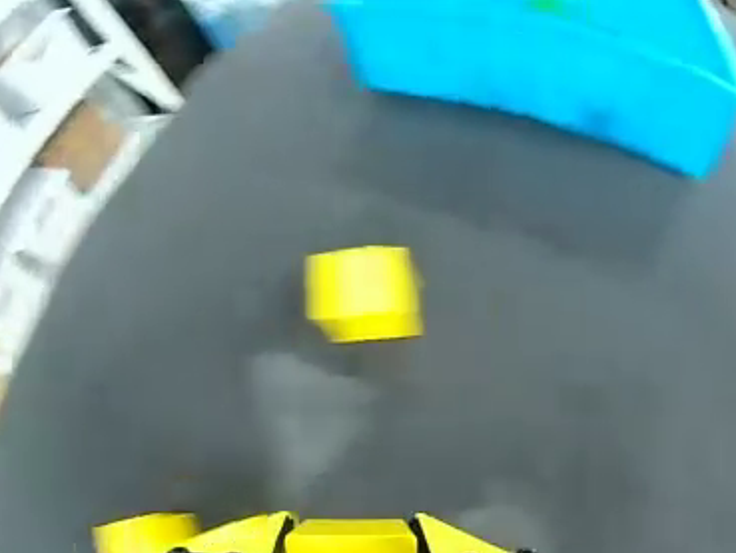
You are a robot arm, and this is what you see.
### What's the camera depth reading for the point at (138, 314)?
0.23m.

### How far away from the viewer does the point at (60, 240) sit?
1.12m.

### Is the point at (118, 144) at a shallower depth than the point at (379, 214)?
No.

### Could you figure out which of the point at (52, 358) and the point at (525, 462) is farther away?
The point at (52, 358).

### Does the point at (551, 552) fall at a range of less than 0.2m from the camera?
Yes.

### need distance the point at (118, 144) to the point at (551, 552)
1.69m.

